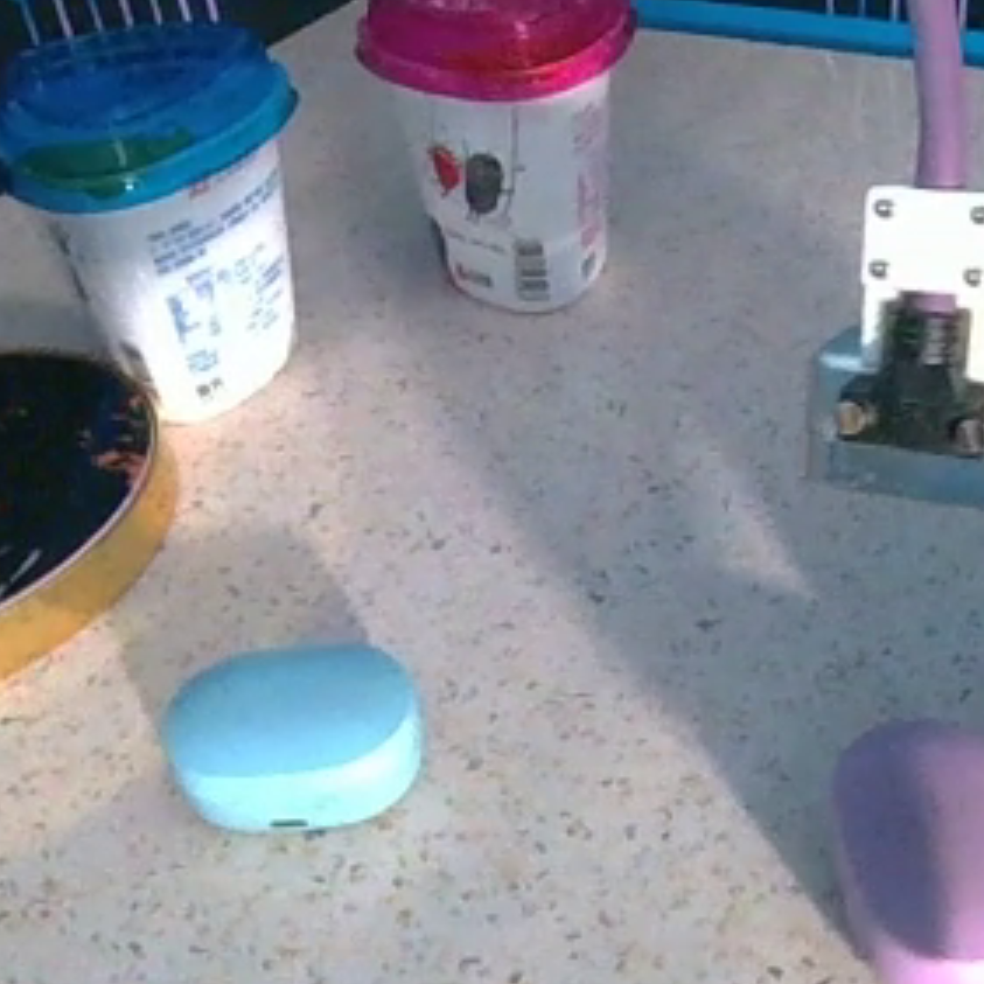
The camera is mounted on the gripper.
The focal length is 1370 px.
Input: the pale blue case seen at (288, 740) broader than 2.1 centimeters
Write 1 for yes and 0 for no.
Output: 1
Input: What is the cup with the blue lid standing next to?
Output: It is next to a round object with a dark top and a gold-coloured side.
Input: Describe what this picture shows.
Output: A speckled light tabletop holds two white cups with blue and pink lids, a small light blue rounded case, a round dark and gold object, and some purple and metal parts at the right.
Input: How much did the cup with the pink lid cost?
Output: Can't tell from the photo.
